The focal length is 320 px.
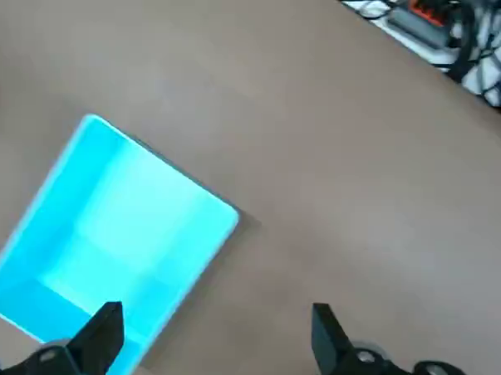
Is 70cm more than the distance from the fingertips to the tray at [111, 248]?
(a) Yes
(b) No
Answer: a
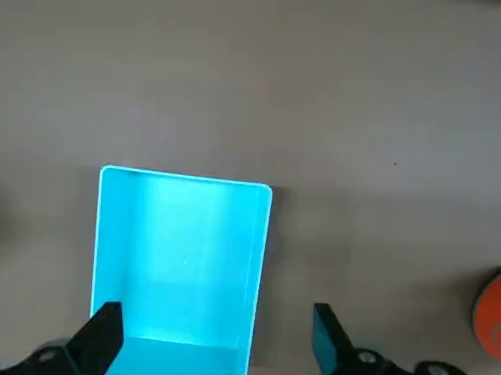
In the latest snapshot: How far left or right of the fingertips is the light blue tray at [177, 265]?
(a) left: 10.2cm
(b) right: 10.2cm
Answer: a
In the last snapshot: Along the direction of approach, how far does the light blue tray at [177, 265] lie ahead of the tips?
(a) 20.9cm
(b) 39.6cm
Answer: b
